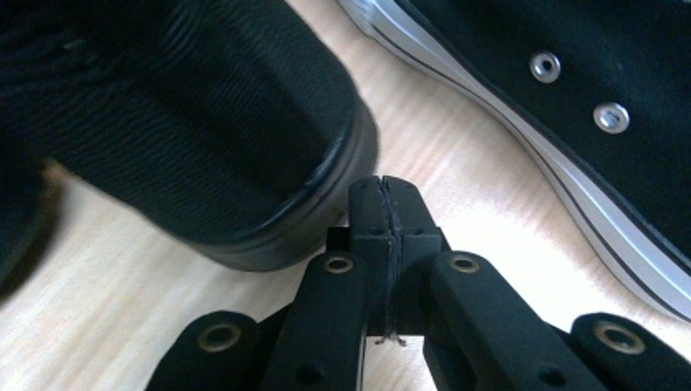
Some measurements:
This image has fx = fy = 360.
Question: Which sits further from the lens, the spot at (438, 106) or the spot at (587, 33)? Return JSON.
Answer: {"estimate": "spot at (438, 106)"}

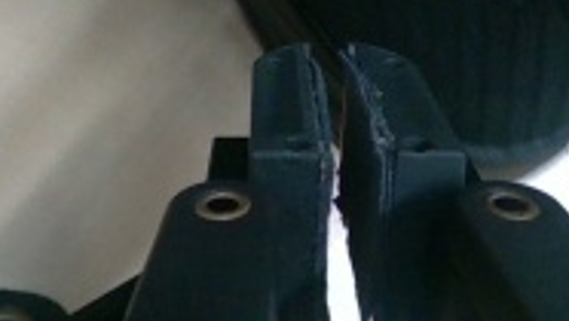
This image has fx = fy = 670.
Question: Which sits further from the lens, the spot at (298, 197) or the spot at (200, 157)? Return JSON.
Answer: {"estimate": "spot at (200, 157)"}

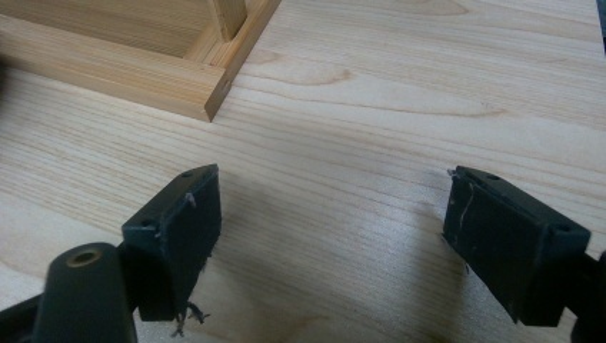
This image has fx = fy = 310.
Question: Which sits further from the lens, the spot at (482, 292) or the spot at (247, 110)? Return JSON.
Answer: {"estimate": "spot at (247, 110)"}

